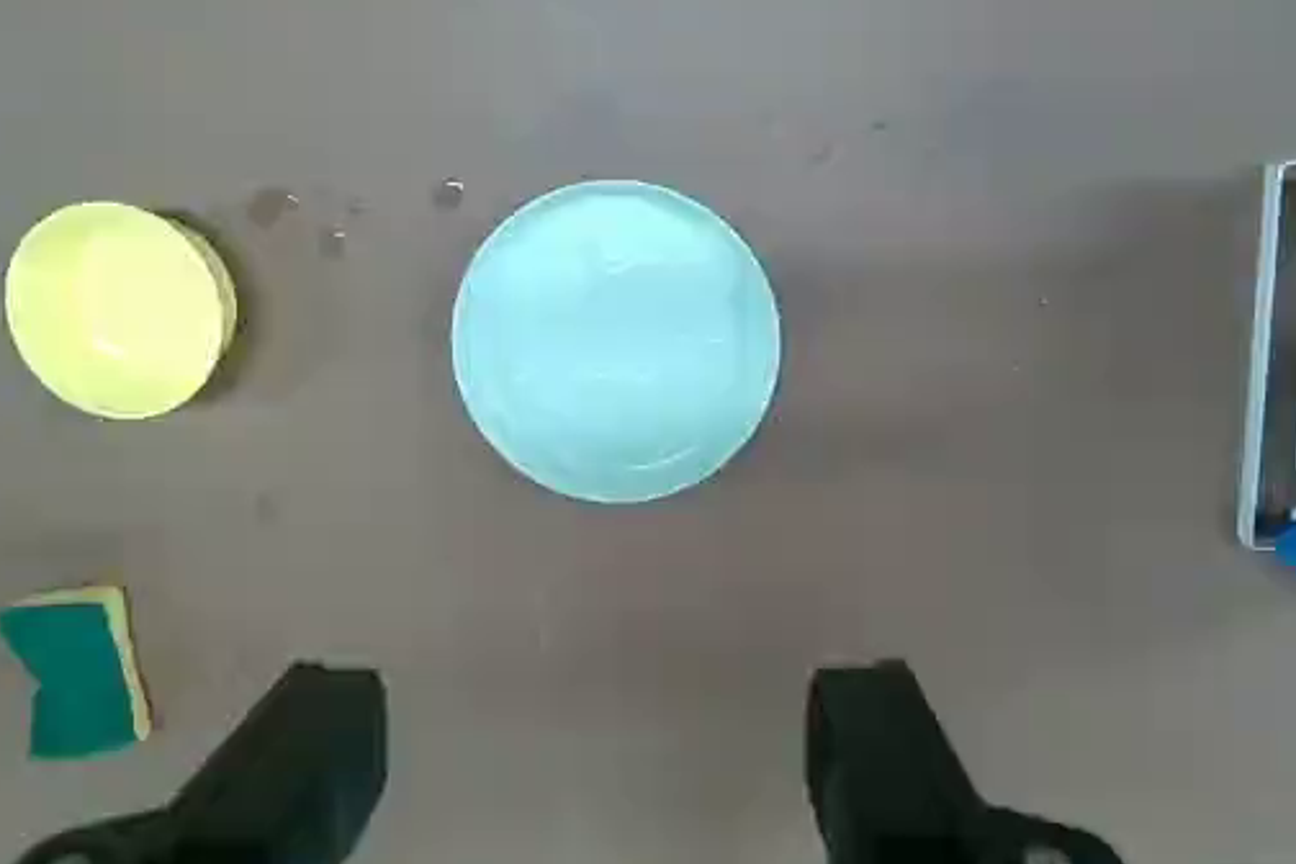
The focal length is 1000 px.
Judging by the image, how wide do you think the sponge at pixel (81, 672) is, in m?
0.070 m.
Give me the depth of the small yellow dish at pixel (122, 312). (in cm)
56.7 cm.
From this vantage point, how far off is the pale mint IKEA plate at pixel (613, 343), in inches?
22.4 in.
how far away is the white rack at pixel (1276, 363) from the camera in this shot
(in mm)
562 mm.
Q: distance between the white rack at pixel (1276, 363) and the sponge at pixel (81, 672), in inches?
29.2 in.
